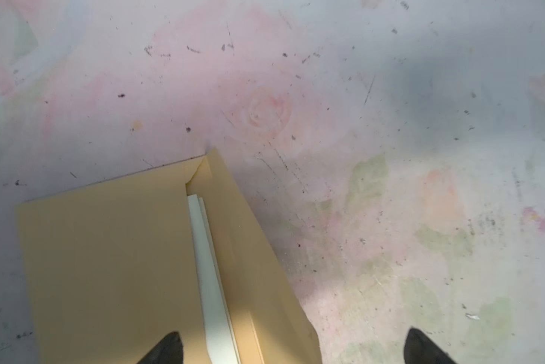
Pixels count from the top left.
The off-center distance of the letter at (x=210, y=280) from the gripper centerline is 50 mm to the left.
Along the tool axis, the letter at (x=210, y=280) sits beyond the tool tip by 61 mm.
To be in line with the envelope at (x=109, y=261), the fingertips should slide 109 mm to the left.
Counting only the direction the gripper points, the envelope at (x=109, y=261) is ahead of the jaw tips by 60 mm.
